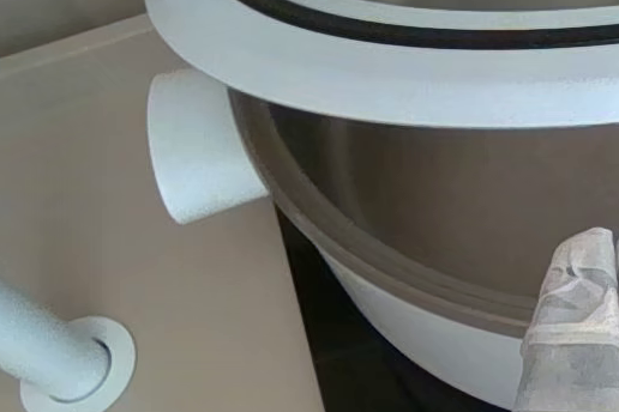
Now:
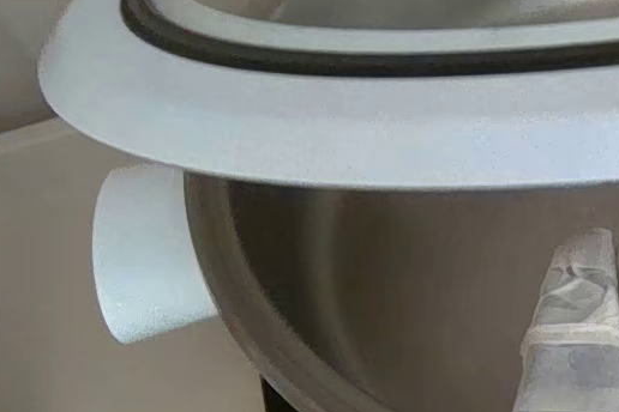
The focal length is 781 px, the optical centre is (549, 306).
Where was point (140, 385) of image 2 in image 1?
[183, 272]
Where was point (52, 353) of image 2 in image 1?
[100, 247]
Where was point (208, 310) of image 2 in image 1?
[258, 191]
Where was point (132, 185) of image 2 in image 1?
[179, 89]
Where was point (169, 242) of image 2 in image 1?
[215, 136]
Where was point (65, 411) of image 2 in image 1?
[117, 295]
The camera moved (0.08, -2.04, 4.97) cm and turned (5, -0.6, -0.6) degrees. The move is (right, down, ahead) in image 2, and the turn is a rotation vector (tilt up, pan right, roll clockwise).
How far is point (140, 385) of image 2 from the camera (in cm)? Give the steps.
Match in image 1: (183, 272)
Lens distortion: small
Corrected for the turn = (183, 272) rotated by (-5, 0.6, 0.6) degrees = (193, 336)
Disparity in x = 193 - 140 = 53 px
Pixels from centre = 193 - 549 = -356 px
Depth = (focal length * move right - pixels from centre * move ahead) / disparity = (781 * 0.08 - (-356) * 4.97) / 53 = (62.48 - (-1769.32)) / 53 = 1831.8 / 53 = 34.6 cm
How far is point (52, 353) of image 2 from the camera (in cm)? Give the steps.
Match in image 1: (100, 247)
Lens distortion: small
Corrected for the turn = (100, 247) rotated by (-5, 0.6, 0.6) degrees = (112, 311)
Disparity in x = 112 - 52 = 60 px
Pixels from centre = 112 - 549 = -437 px
Depth = (focal length * move right - pixels from centre * move ahead) / disparity = (781 * 0.08 - (-437) * 4.97) / 60 = (62.48 - (-2171.89)) / 60 = 2234.37 / 60 = 37.2 cm
